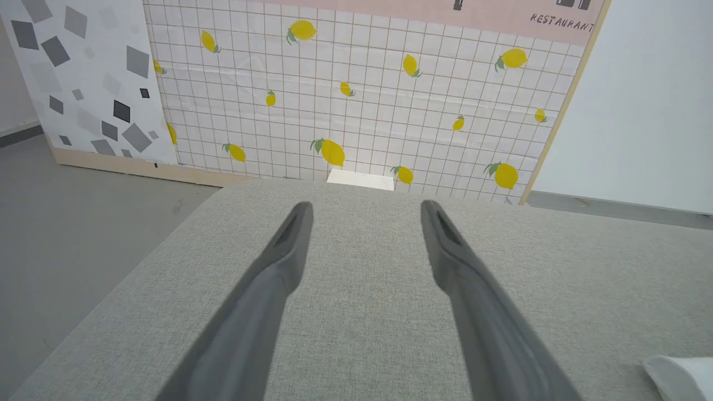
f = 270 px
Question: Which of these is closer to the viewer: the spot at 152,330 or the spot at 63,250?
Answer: The closer one is the spot at 152,330.

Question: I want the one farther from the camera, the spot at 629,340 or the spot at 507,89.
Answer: Looks like the spot at 507,89.

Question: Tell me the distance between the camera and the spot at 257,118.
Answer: 913 mm from the camera.

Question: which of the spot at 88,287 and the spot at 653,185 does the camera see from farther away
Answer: The spot at 653,185 lies farther out.

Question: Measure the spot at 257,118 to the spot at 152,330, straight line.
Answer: Close to 805 mm.

